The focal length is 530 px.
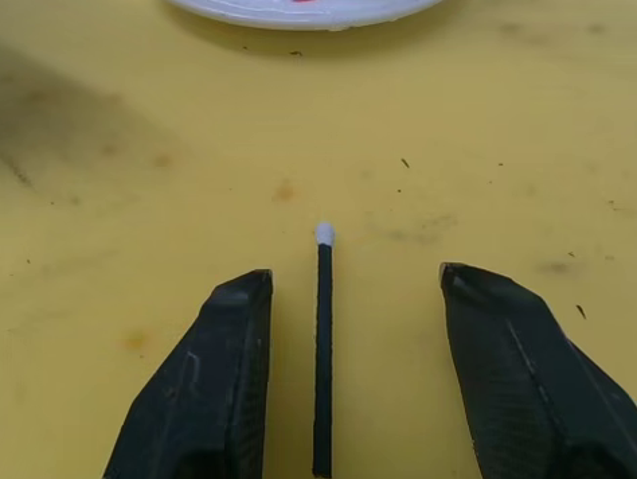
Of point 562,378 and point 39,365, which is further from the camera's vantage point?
point 39,365

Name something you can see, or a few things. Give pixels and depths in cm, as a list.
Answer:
- dark white-tipped match (324, 365): 9.8 cm

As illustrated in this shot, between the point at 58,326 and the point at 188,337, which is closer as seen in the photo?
the point at 188,337

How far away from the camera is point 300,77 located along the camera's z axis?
0.517 ft

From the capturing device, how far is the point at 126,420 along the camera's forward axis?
64 mm

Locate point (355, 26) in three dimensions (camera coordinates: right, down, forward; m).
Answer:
(0.011, -0.065, 0.158)

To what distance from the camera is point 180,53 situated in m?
0.165

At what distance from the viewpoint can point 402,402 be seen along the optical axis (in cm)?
9.3

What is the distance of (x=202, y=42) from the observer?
0.557ft

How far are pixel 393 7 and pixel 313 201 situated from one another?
0.076m

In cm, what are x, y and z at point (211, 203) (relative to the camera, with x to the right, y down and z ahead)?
(-2.5, -0.8, 12.3)

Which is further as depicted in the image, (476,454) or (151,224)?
(151,224)

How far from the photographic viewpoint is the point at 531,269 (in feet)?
0.366

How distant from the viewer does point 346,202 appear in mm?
124

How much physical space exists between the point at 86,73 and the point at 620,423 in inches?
6.25

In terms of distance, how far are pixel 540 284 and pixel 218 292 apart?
67mm

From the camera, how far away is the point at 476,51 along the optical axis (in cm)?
16.8

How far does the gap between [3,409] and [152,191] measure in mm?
56
